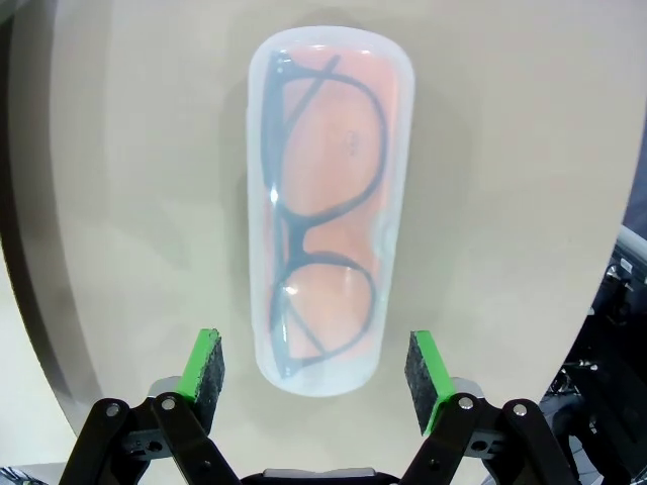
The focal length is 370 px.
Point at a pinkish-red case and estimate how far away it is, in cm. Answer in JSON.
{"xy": [326, 202], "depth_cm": 14.9}
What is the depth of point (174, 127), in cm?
15.0
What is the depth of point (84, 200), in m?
0.163
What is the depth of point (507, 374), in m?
0.213
